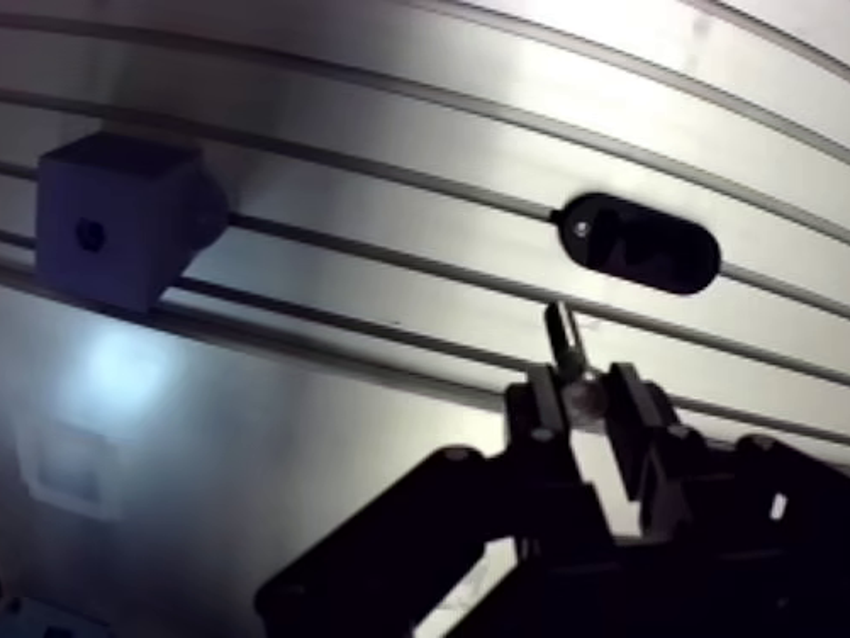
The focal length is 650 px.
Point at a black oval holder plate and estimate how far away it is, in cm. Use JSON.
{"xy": [630, 241], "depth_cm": 36.7}
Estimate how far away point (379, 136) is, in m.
0.35
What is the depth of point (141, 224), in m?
0.30
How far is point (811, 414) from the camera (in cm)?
44.4
